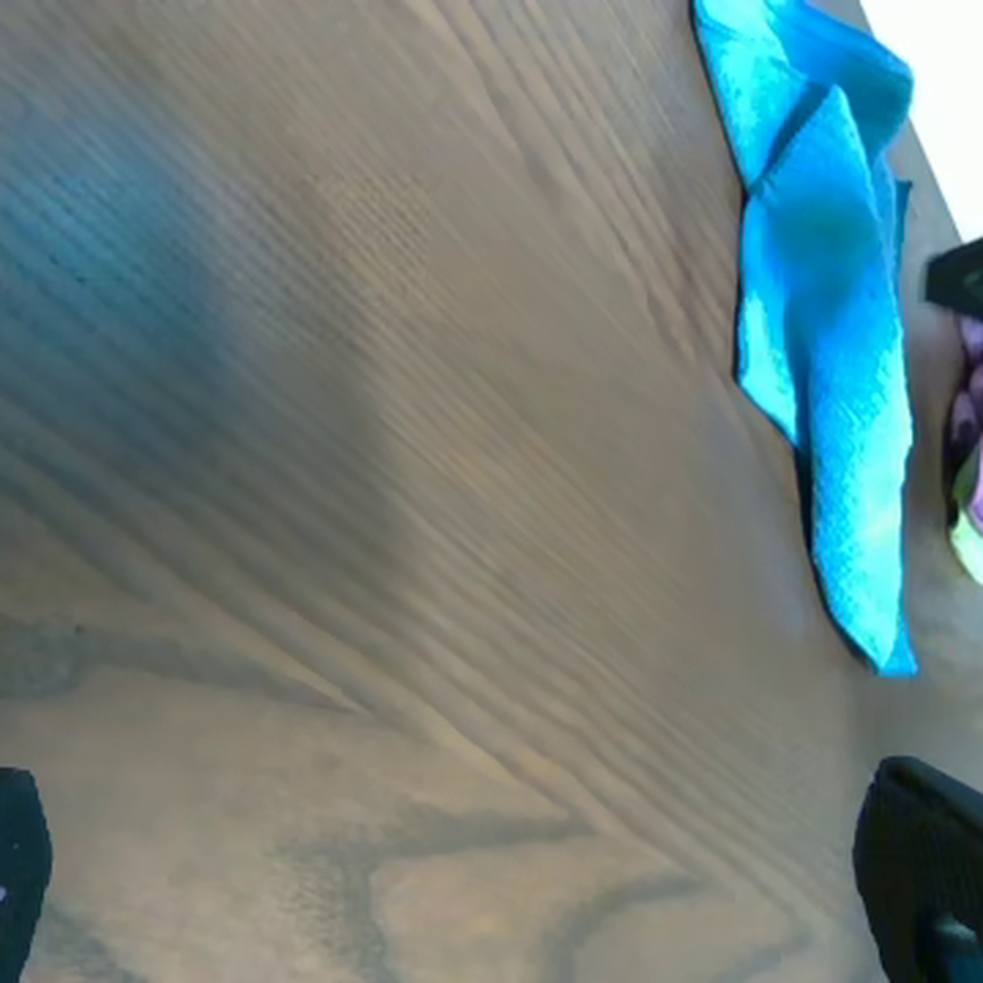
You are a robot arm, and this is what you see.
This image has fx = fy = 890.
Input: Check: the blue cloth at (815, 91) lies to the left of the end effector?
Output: No.
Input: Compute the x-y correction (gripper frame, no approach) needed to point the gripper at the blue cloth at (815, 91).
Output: 17.1 cm right / 6.0 cm up.
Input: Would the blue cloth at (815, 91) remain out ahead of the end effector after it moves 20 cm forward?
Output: Yes.
